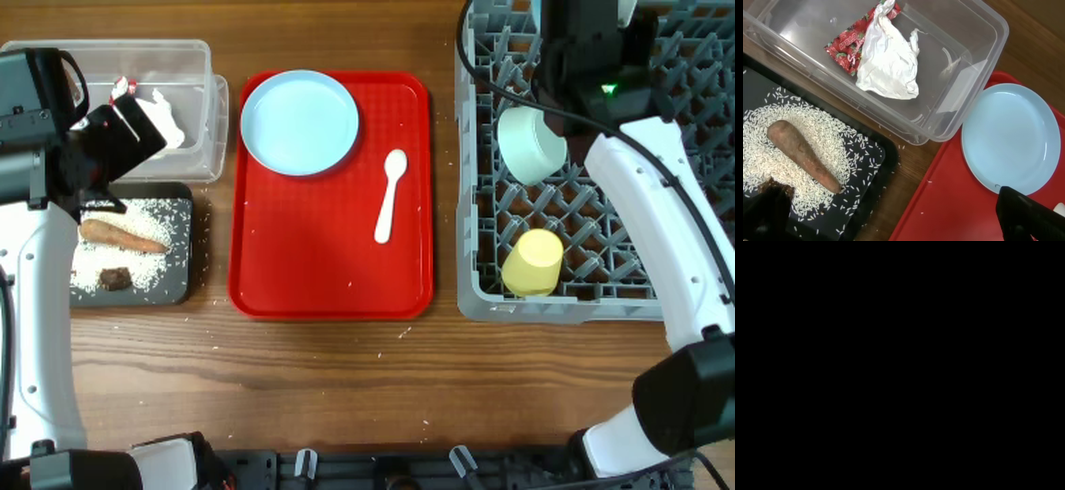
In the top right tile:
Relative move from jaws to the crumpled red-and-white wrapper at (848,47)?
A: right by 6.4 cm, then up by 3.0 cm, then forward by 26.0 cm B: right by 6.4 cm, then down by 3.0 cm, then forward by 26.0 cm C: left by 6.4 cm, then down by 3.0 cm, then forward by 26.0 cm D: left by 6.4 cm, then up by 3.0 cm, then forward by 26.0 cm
D: left by 6.4 cm, then up by 3.0 cm, then forward by 26.0 cm
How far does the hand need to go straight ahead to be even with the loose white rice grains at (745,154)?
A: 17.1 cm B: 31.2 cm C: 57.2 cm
A: 17.1 cm
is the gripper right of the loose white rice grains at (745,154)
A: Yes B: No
A: Yes
